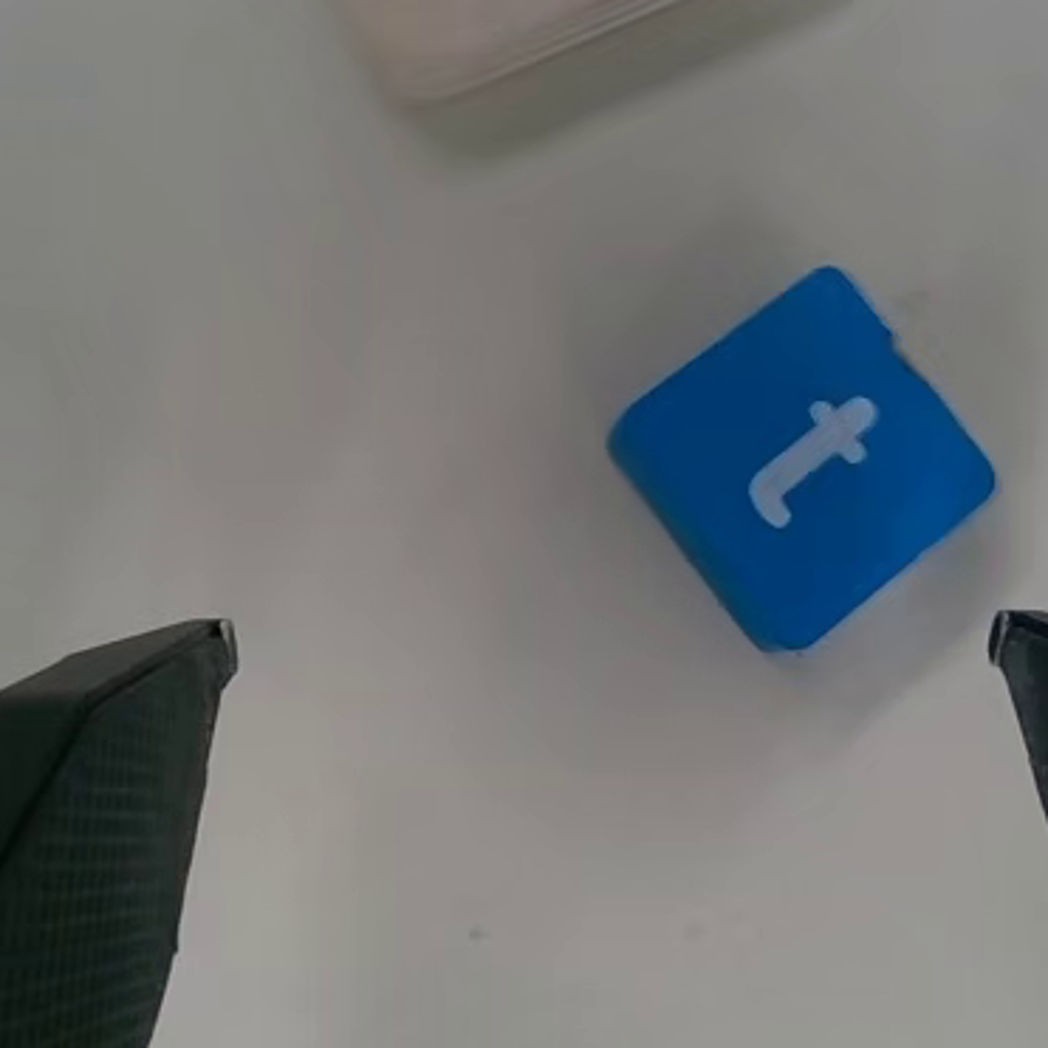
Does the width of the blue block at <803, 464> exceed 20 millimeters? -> Yes.
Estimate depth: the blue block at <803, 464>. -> 11.7 centimeters from the camera.
